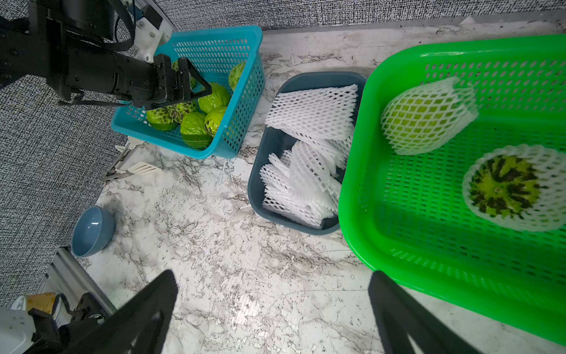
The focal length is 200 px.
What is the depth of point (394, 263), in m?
0.20
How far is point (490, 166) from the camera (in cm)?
21.8
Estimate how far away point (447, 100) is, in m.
0.23
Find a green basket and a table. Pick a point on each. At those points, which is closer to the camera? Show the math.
Green basket: at (351, 196), depth ≈ 23.6 cm
Table: at (245, 260), depth ≈ 36.6 cm
Comparison: 23.6 < 36.6
Closer to the camera: green basket
